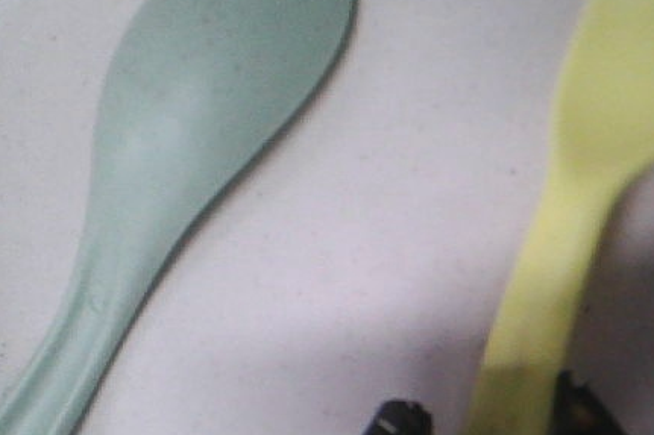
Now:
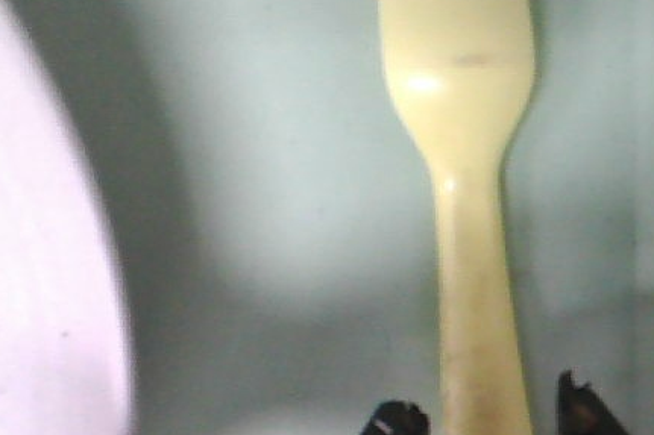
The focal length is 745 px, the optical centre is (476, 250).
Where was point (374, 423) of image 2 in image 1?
on the gripper
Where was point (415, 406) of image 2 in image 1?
on the gripper
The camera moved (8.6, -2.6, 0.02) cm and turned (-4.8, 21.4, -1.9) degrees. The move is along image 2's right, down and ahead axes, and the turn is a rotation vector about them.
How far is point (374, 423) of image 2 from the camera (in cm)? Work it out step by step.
Match in image 1: it moves with the camera, so can't triangulate
Depth by eye ≈ 10.4 cm
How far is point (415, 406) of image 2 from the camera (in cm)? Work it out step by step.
Match in image 1: it moves with the camera, so can't triangulate
Depth by eye ≈ 10.9 cm
